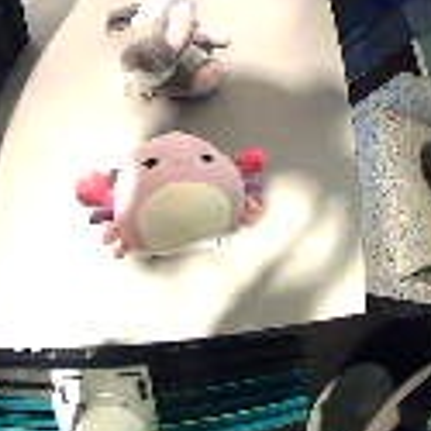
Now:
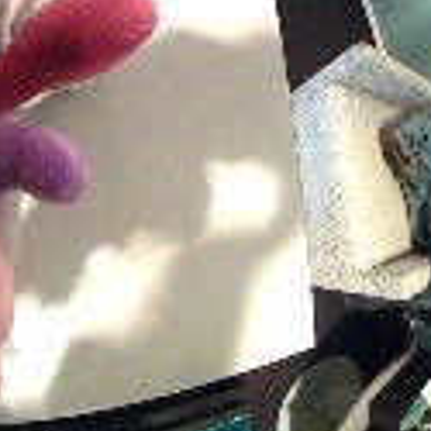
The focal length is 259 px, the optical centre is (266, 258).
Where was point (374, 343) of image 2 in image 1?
[405, 351]
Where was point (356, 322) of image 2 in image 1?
[391, 329]
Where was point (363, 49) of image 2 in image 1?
[409, 79]
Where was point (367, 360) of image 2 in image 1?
[396, 367]
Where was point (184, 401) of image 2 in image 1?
[261, 347]
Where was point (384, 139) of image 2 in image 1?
[424, 160]
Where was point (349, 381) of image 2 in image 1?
[379, 385]
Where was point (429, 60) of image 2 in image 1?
out of view
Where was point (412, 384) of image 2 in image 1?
out of view
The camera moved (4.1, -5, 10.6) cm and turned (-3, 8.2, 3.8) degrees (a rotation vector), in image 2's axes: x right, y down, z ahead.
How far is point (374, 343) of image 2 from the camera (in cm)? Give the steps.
Match in image 1: (405, 351)
Lens distortion: too large to triangulate
Depth by eye ~ 161.2 cm
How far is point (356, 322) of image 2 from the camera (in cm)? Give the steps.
Match in image 1: (391, 329)
Lens distortion: too large to triangulate
Depth by eye ~ 152.3 cm
